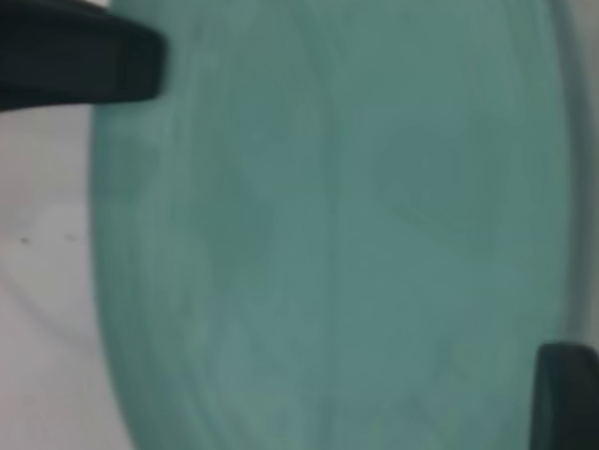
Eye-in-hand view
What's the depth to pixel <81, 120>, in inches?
15.8 in
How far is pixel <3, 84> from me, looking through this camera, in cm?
27.7 cm
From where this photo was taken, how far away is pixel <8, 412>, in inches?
15.4 in
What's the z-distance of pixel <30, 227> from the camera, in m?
0.409 m
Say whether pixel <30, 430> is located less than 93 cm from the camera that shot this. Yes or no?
yes
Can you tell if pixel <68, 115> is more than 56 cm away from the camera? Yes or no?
no
